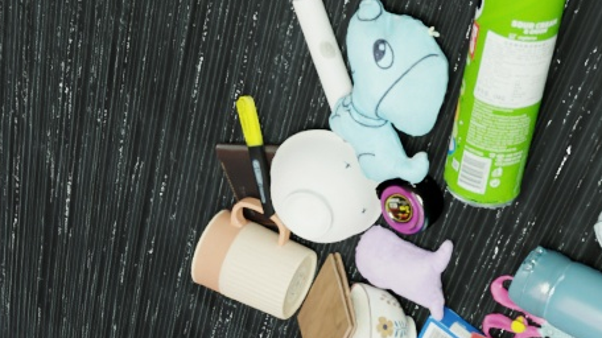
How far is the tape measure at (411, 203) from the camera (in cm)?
113.3
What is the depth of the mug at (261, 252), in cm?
125.6
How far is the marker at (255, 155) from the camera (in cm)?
120.7
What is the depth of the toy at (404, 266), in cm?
118.4
